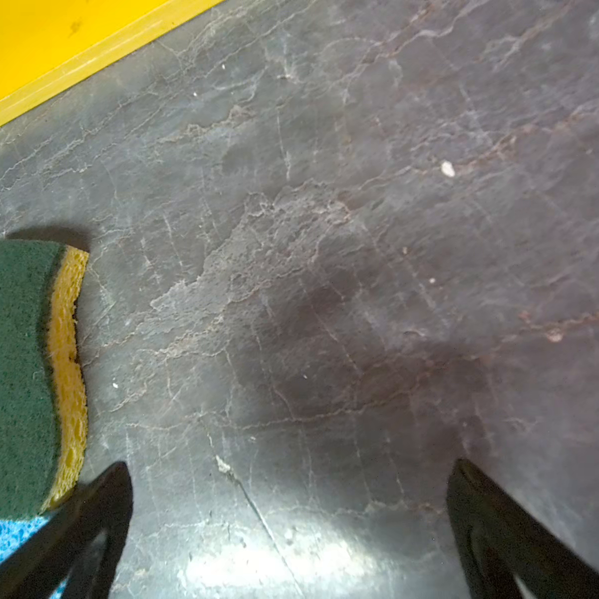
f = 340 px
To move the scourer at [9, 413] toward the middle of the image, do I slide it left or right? Right
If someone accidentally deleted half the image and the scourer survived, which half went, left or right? Right
